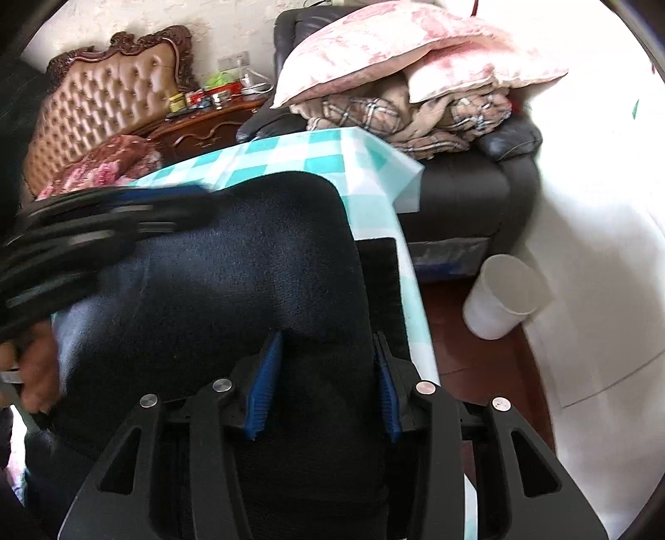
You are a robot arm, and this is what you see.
Prompt: Estimate depth: the point at (459, 302). Answer in a sentence.
Response: The point at (459, 302) appears at a camera distance of 880 millimetres.

Prompt: Estimate how far from the lens the point at (353, 359) is. Answer in a sentence.
Response: Relative to the camera, the point at (353, 359) sits at a depth of 105 millimetres.

Prompt: The point at (233, 204) vs the point at (327, 428), which is nearer the lens? Answer in a sentence.
Response: Looking at the point at (233, 204) and the point at (327, 428), the camera sits closer to the point at (327, 428).

Prompt: For the point at (468, 344) and the point at (421, 342), which is farther from the camera? Answer in a sentence.
Response: Of the point at (468, 344) and the point at (421, 342), the more distant from the viewpoint is the point at (468, 344).

Prompt: Depth reading at the point at (304, 453)? Answer in a sentence.
Response: Relative to the camera, the point at (304, 453) sits at a depth of 85 millimetres.

